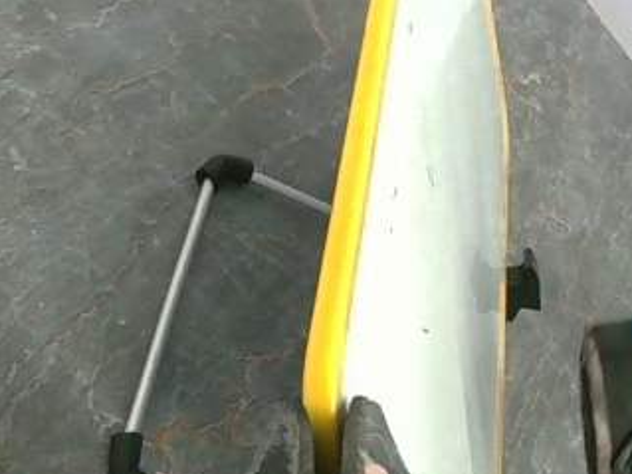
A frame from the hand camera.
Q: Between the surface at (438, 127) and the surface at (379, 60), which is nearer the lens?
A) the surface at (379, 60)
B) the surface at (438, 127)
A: A)
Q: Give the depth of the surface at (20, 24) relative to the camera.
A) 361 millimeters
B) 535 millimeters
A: A)
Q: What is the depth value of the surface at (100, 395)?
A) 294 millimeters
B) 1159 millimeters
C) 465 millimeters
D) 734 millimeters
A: A)
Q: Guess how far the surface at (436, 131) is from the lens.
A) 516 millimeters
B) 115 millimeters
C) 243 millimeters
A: C)
